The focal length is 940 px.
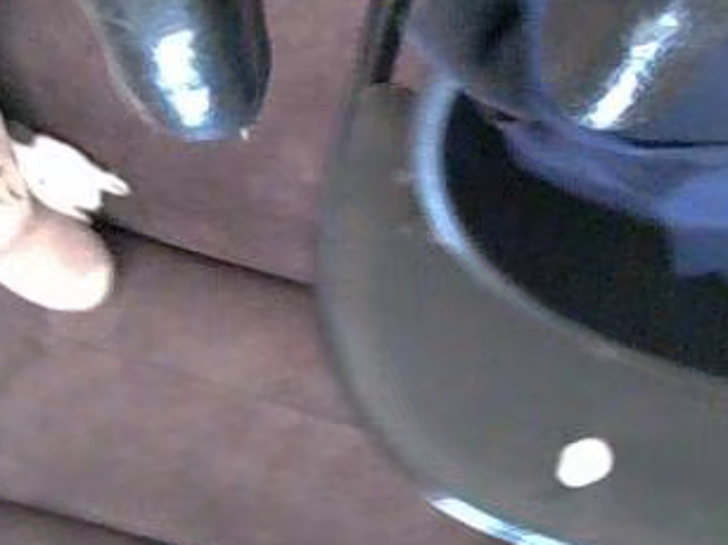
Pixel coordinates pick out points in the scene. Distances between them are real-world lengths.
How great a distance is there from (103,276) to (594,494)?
63.6 centimetres

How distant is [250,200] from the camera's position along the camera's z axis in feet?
2.73

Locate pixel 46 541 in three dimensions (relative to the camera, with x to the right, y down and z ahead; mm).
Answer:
(-322, 270, 991)

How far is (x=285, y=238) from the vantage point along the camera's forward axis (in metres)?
0.89

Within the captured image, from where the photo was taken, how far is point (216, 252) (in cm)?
96.3

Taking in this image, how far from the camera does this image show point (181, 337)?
38.12 inches

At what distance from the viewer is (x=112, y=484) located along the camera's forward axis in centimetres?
98.5

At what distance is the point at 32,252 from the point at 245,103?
0.87 meters

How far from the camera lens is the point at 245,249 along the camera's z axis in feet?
3.06

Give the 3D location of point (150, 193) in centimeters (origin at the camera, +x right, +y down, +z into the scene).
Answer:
(-19.8, -7.6, 87.6)

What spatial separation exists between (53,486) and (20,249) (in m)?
0.26

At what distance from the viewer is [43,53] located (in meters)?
0.74

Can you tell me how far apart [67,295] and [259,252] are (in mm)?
196

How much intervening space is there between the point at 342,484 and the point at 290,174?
0.36 m

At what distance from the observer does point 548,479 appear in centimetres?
43.4

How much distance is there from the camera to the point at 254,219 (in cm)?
86.4

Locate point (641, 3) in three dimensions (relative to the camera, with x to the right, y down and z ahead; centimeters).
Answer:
(2.3, -2.2, 7.5)
